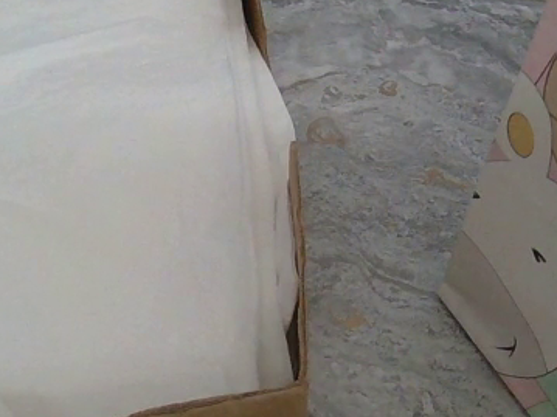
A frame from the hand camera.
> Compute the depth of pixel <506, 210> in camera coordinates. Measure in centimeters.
About 13.3cm.
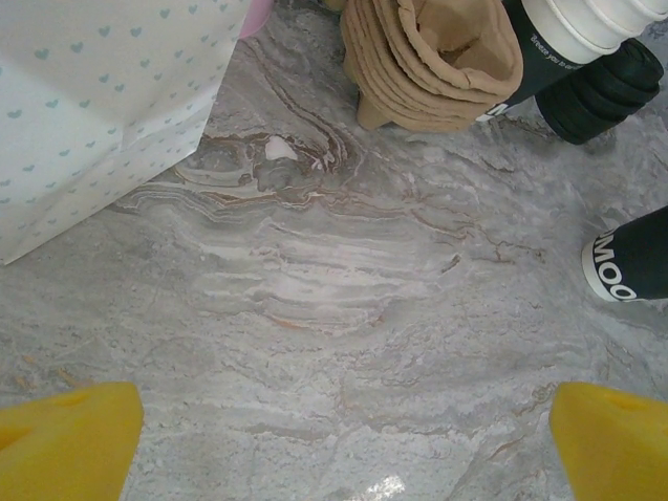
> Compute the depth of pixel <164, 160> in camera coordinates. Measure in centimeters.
About 22.0cm.
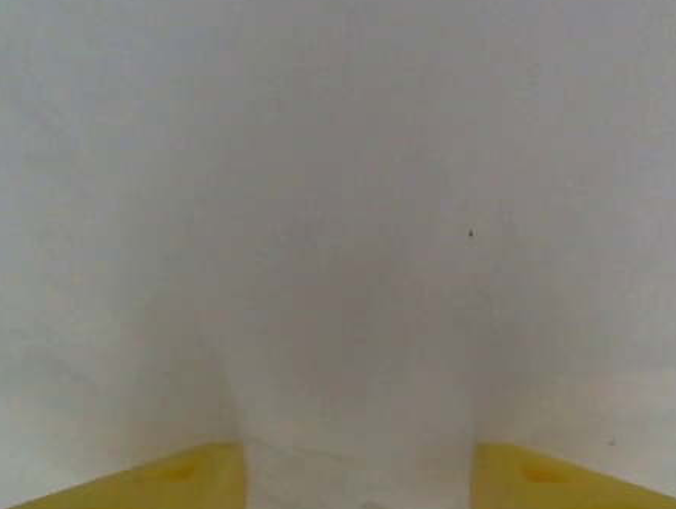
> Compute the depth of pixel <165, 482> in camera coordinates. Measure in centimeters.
About 7.7cm.
